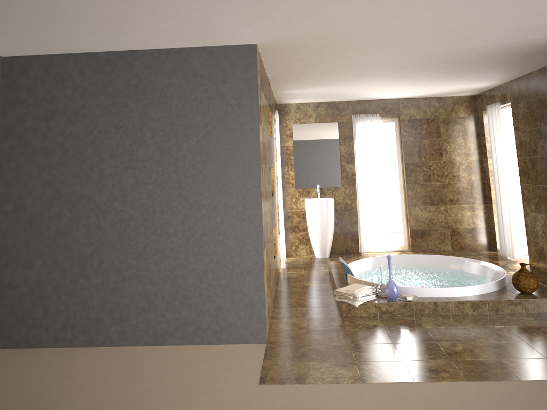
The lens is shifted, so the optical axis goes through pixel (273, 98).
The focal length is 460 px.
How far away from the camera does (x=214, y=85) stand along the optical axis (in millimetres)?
4074

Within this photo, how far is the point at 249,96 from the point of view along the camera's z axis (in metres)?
4.04

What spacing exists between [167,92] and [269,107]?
1805 millimetres

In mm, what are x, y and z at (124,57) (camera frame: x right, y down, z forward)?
(-1344, -374, 4155)

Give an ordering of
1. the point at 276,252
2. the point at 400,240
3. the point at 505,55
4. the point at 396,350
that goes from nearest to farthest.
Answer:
1. the point at 396,350
2. the point at 505,55
3. the point at 276,252
4. the point at 400,240

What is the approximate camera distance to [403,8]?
3.34m

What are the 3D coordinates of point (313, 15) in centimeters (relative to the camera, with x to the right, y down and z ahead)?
(30, -62, 340)

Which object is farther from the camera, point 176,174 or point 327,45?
point 327,45

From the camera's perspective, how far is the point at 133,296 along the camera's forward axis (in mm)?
3838

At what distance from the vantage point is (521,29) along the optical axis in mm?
3963

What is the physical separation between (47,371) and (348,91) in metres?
4.94

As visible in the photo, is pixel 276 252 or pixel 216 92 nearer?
pixel 216 92

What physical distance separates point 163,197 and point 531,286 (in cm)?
352

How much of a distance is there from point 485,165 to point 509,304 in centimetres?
355

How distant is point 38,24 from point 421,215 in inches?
248

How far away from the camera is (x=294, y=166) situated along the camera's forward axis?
7.71m

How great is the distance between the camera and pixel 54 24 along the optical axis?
340cm

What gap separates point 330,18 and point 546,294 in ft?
11.1

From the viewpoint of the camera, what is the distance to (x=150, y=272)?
12.7 feet

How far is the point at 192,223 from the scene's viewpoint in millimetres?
3903

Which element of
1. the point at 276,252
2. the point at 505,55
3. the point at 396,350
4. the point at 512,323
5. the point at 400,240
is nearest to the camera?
the point at 396,350

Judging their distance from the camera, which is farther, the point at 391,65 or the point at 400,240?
the point at 400,240

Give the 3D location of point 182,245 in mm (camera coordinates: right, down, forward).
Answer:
(-761, 1231, 3880)
